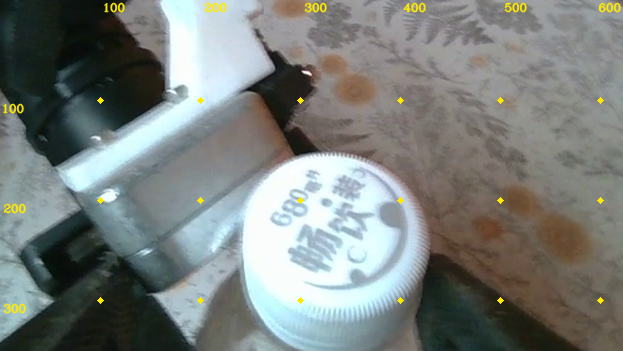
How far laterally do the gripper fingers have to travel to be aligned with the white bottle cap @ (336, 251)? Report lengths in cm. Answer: 0.9 right
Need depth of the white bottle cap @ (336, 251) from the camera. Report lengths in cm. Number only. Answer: 7.4
